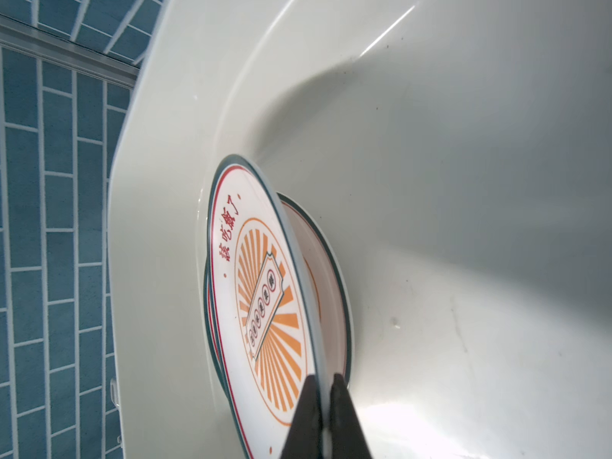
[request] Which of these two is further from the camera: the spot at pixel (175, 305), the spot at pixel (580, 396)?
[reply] That would be the spot at pixel (175, 305).
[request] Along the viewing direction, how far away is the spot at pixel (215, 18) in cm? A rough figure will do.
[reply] The depth is 13 cm.
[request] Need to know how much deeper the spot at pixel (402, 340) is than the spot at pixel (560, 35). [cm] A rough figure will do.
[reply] Estimated 4 cm.
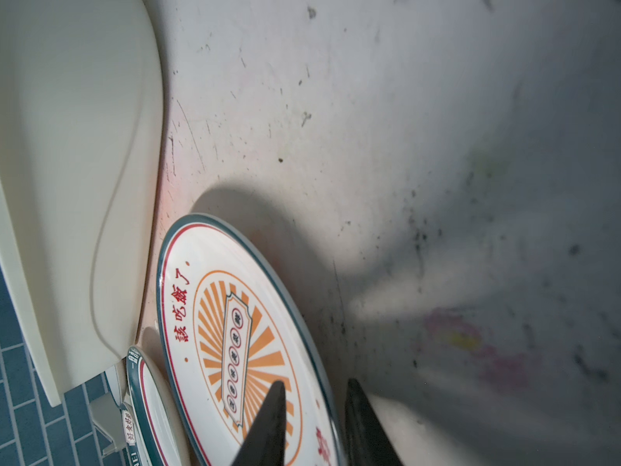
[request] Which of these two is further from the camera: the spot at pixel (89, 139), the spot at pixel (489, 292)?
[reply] That would be the spot at pixel (89, 139).
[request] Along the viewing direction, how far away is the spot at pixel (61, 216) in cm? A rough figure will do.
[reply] The depth is 16 cm.
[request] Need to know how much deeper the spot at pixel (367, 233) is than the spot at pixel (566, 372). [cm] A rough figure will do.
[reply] Estimated 3 cm.
